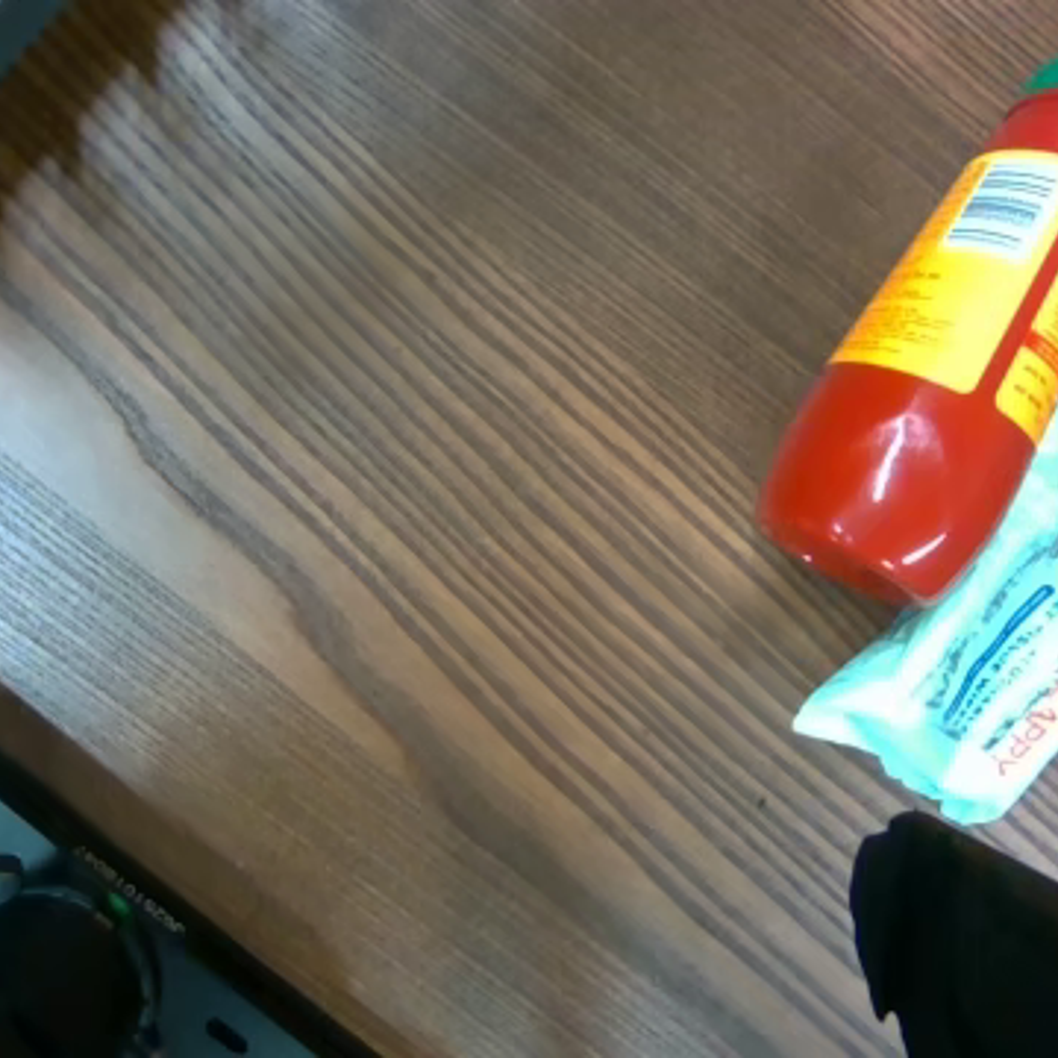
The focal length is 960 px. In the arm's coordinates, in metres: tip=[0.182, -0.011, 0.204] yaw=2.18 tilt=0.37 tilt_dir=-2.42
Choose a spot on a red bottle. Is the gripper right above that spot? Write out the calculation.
Red bottle: at (927, 412)
Where the gripper would land: (446, 574)
Gap right in the picture ≈ 0.124 m
Gap up in the picture ≈ 0.052 m
Picture right, in the arm's axes = (cos(yaw), sin(yaw)) = (cos(2.18), sin(2.18)) = (-0.572, 0.820)
Picture up, in the arm's axes = (-sin(yaw), cos(yaw)) = (-0.820, -0.572)
Move = gap right × picture right + gap up × picture up = 0.124 × (-0.572, 0.820) + 0.052 × (-0.820, -0.572) = (-0.114, 0.072) m
New position = tip + move = (0.182, -0.011) + (-0.114, 0.072) = (0.068, 0.061) m
Distance to move = √((-0.114)² + 0.072²) = 0.135 m
Lined up (within 0.02 m)? 0.135 ≥ 0.02, so no
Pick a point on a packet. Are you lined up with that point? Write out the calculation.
Packet: at (980, 686)
Where the gripper would land: (446, 574)
Gap right in the picture ≈ 0.161 m
Gap up in the picture ≈ -0.027 m
Picture right, in the arm's axes = (cos(yaw), sin(yaw)) = (cos(2.18), sin(2.18)) = (-0.572, 0.820)
Picture up, in the arm's axes = (-sin(yaw), cos(yaw)) = (-0.820, -0.572)
Move = gap right × picture right + gap up × picture up = 0.161 × (-0.572, 0.820) + (-0.027) × (-0.820, -0.572) = (-0.070, 0.147) m
New position = tip + move = (0.182, -0.011) + (-0.070, 0.147) = (0.112, 0.136) m
Distance to move = √((-0.070)² + 0.147²) = 0.163 m
Lined up (within 0.02 m)? 0.163 ≥ 0.02, so no
